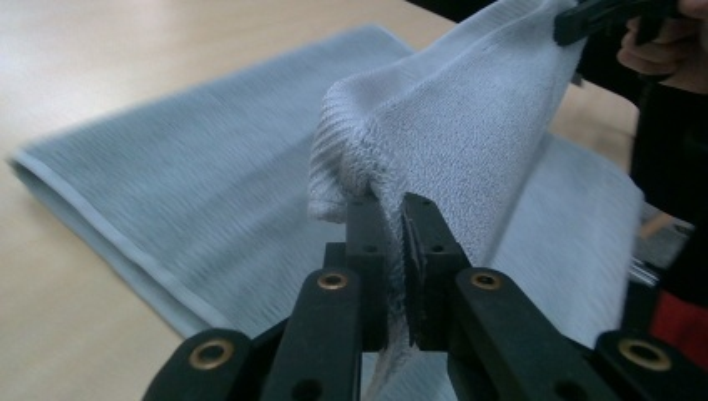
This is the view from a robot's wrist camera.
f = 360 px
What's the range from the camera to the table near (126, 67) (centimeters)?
30.0 centimetres.
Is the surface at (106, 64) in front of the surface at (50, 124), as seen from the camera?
No.
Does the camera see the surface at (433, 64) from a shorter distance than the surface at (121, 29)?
Yes.
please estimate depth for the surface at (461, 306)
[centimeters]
6.8 centimetres.
